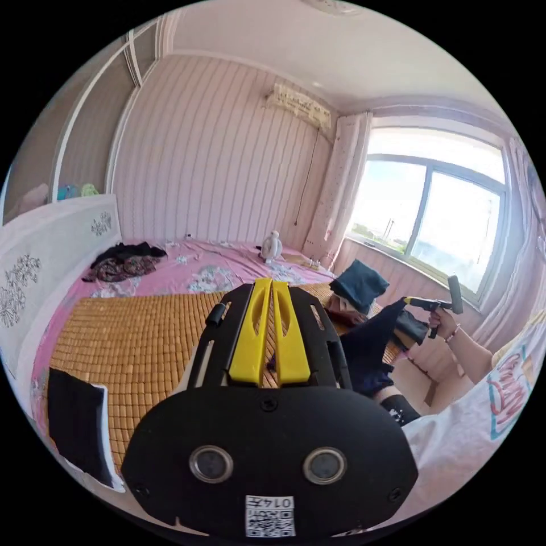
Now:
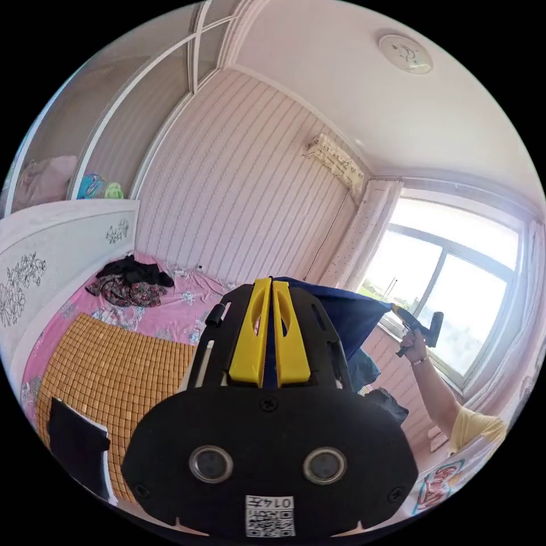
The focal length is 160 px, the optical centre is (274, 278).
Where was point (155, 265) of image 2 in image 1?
[145, 244]
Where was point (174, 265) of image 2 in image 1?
[163, 240]
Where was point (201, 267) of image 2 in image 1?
[190, 235]
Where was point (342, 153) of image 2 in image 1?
[302, 96]
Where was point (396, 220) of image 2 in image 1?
[373, 150]
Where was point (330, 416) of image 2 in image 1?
on the gripper
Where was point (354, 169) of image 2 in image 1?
[317, 108]
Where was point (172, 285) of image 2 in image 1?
[164, 254]
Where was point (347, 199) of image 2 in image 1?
[320, 138]
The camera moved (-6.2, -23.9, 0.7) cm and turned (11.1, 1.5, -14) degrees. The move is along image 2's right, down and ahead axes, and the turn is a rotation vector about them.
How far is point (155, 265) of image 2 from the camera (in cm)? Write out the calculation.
In image 1: (145, 244)
Lens distortion: too large to triangulate
Estimated depth ≈ 113.8 cm
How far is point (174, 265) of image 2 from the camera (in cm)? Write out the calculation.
In image 1: (163, 240)
Lens distortion: too large to triangulate
Estimated depth ≈ 144.3 cm
